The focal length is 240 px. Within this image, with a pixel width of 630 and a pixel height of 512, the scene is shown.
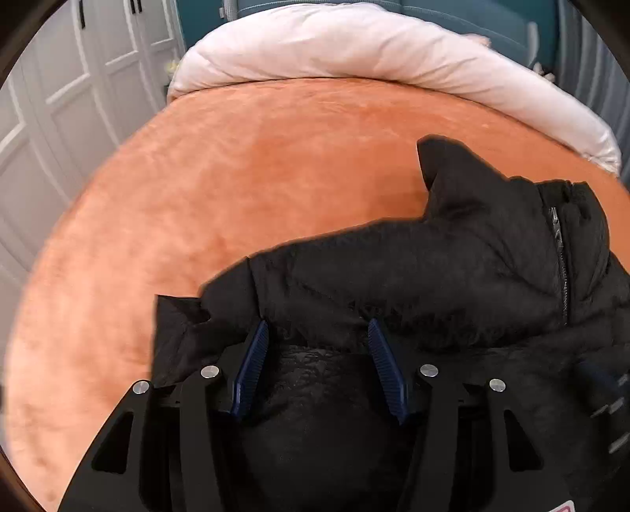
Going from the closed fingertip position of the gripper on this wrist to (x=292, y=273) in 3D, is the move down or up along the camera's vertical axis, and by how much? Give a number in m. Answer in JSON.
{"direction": "up", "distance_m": 0.030}

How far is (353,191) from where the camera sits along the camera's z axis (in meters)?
0.211

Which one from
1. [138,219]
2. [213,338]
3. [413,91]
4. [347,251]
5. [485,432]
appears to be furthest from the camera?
[413,91]

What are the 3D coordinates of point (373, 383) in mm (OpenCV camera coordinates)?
(26, 52, 97)

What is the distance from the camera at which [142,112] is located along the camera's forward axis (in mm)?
918

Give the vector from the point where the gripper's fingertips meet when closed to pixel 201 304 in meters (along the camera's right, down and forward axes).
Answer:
(-0.071, -0.011, 0.010)

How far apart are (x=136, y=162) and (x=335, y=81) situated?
454 mm

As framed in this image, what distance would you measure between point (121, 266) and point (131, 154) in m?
0.307

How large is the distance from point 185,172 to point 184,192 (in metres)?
0.046

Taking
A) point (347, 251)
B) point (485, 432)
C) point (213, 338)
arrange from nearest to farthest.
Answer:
1. point (485, 432)
2. point (213, 338)
3. point (347, 251)

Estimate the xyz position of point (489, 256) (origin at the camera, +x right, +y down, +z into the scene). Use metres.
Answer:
(0.097, -0.005, 0.111)

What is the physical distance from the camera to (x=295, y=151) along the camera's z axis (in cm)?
25.6

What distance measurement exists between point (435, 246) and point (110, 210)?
0.350 m

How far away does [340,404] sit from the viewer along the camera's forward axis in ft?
0.291

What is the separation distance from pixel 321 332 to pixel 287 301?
0.025m

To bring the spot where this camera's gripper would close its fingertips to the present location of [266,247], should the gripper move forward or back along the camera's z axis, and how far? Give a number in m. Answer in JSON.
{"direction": "forward", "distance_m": 0.046}

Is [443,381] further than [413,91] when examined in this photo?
No

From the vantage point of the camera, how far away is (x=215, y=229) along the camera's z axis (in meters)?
0.190

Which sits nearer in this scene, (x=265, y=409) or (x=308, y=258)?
(x=265, y=409)

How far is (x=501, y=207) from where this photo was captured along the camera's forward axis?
0.116 meters

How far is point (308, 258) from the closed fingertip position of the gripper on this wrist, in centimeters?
4.1

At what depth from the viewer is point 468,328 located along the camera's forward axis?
105 millimetres

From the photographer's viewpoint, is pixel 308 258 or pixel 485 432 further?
pixel 308 258

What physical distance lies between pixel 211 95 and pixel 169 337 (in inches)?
24.17

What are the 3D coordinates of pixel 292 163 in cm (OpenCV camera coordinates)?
(-2.4, -10.8, 24.2)

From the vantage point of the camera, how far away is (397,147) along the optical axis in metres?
0.258

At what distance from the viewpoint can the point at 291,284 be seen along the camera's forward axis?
0.448 ft
